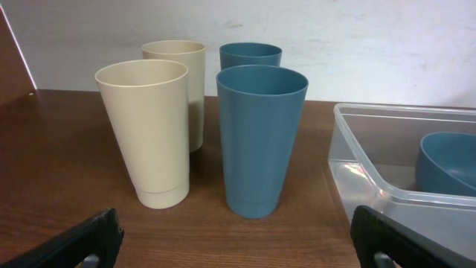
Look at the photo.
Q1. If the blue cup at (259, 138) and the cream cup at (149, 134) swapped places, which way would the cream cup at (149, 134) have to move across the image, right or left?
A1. right

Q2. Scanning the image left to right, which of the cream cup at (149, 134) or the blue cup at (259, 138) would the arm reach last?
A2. the blue cup

